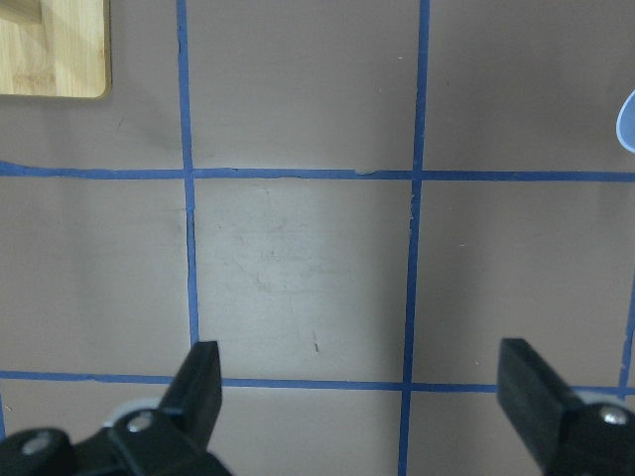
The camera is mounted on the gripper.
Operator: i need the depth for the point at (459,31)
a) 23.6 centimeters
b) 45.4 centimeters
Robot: b)
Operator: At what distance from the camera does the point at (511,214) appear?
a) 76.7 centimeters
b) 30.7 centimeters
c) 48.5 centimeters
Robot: c)
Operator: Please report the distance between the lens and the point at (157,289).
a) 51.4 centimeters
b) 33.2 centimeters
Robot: a)
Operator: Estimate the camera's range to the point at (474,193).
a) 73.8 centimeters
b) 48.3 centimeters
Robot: b)
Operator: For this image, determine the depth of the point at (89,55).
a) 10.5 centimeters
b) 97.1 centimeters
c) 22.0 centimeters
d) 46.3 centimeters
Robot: d)
